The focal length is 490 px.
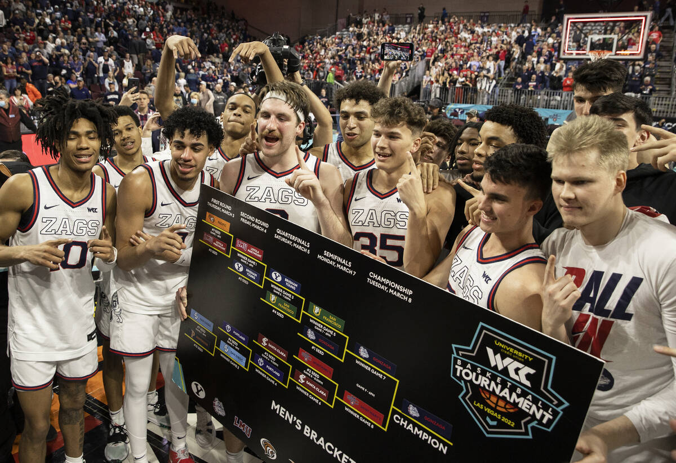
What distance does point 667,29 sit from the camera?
21.0 m

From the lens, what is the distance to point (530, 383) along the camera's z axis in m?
1.47

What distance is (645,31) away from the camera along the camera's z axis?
17.2m

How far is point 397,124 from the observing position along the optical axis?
2812 millimetres

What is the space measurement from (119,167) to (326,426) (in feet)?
10.1

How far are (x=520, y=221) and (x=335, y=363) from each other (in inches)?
38.3

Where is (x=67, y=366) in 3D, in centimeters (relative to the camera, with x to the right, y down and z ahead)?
(-166, 83, 301)

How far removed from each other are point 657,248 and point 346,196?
1767 mm

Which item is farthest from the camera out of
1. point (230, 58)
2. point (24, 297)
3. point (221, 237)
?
point (230, 58)

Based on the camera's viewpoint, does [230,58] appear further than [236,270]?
Yes

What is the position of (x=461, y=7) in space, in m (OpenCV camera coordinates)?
(7.39, -13.45, 29.45)

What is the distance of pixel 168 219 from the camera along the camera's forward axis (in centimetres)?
302

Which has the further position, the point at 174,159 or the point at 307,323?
the point at 174,159

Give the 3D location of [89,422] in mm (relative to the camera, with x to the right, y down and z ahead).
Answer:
(-1918, 1475, 3783)

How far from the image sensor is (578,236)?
6.64ft

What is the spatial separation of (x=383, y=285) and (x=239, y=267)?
0.85 meters

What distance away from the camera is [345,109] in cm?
387

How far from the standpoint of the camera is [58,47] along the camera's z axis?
16766mm

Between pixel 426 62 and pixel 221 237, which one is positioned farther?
pixel 426 62

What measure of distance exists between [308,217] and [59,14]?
2011 cm

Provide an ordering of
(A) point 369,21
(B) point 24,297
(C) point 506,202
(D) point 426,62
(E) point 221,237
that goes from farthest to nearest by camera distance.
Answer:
(A) point 369,21 → (D) point 426,62 → (B) point 24,297 → (E) point 221,237 → (C) point 506,202

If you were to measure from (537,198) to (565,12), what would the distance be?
28.6 m

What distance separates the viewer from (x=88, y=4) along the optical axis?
20547 millimetres
